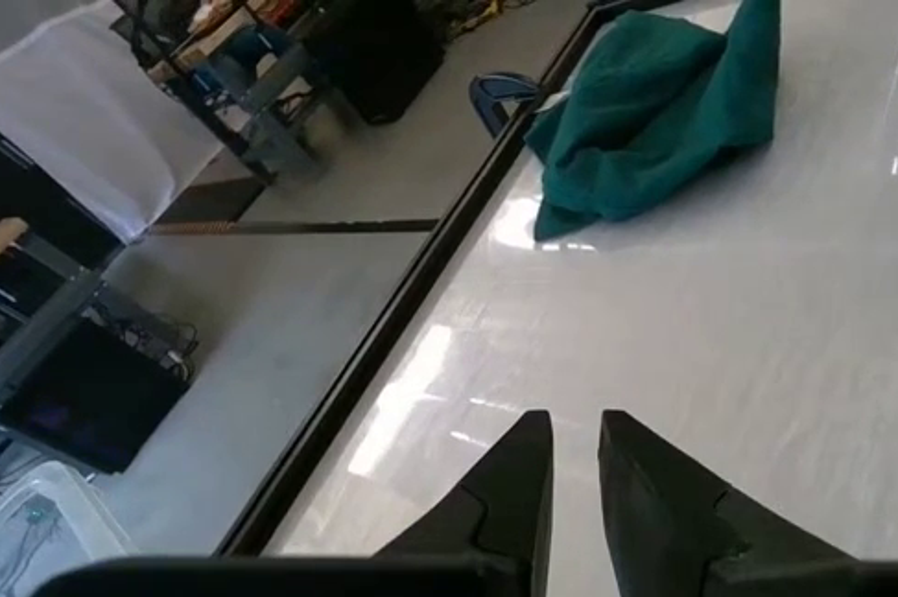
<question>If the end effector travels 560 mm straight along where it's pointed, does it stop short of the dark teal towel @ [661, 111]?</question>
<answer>no</answer>
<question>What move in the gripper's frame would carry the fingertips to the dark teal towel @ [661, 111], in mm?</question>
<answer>93 mm to the right, 62 mm up, 397 mm forward</answer>
